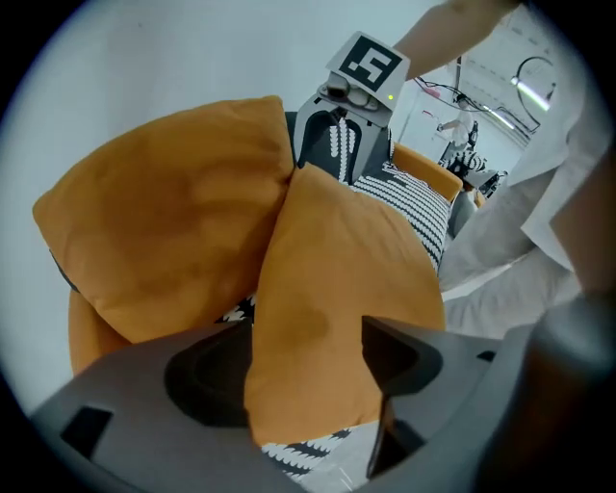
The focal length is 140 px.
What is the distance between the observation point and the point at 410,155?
0.747m

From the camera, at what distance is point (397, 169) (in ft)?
2.690

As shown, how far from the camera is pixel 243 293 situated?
0.865ft

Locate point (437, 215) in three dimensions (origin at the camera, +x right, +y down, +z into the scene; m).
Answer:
(0.616, -0.149, 0.552)

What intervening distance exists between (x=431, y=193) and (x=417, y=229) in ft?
1.461

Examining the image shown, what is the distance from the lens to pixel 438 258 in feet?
1.430

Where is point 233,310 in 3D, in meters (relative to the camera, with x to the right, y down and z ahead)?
(-0.146, 0.125, 0.251)

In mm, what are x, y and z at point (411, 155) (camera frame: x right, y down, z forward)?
(675, -597, 743)

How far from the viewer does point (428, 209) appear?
1.842 ft

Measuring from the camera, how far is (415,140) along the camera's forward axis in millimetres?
983

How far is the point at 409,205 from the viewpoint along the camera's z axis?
56.2 cm

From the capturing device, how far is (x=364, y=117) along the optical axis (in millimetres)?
153

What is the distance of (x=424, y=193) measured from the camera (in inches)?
25.73
